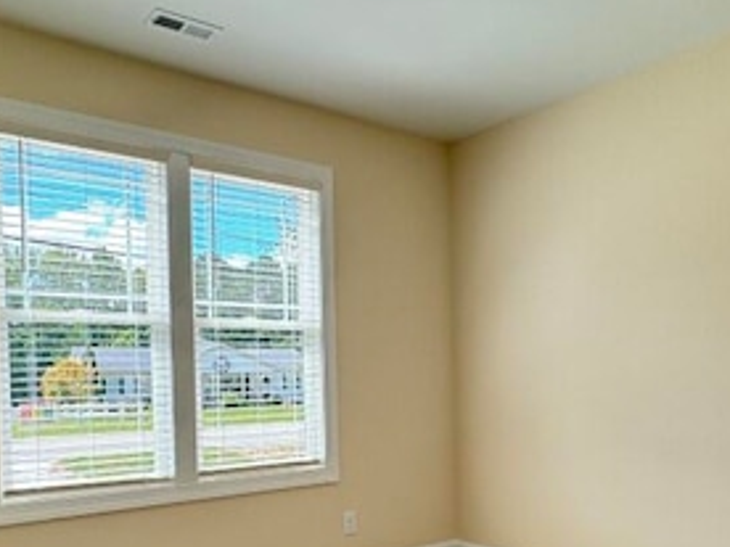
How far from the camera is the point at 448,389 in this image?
438cm

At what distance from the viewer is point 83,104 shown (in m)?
3.22

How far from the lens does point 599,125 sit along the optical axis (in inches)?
148

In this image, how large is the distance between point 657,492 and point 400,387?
152 centimetres

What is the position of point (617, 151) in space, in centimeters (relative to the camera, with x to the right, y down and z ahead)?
(126, -57, 367)

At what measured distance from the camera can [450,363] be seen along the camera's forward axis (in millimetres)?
4411

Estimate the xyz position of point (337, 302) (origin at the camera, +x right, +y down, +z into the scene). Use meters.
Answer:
(-0.16, 0.19, 3.93)

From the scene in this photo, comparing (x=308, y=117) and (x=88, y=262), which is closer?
(x=88, y=262)

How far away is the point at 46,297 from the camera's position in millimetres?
2993

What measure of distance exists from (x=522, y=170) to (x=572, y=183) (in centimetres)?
37

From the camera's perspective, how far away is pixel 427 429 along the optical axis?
13.9 feet

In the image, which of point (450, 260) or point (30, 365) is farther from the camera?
point (450, 260)

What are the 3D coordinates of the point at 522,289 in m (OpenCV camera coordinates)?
(0.90, 0.12, 4.06)

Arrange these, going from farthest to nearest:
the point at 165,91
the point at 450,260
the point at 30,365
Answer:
the point at 450,260
the point at 165,91
the point at 30,365

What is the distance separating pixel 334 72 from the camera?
3605 millimetres

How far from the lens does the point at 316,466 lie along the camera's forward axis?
370 centimetres

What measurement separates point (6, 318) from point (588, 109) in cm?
296

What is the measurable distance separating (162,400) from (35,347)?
603 mm

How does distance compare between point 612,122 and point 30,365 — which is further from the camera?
point 612,122

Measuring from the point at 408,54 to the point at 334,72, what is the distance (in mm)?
397

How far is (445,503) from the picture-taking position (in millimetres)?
4246

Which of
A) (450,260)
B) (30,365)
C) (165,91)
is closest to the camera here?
(30,365)

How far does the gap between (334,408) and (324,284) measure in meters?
0.69
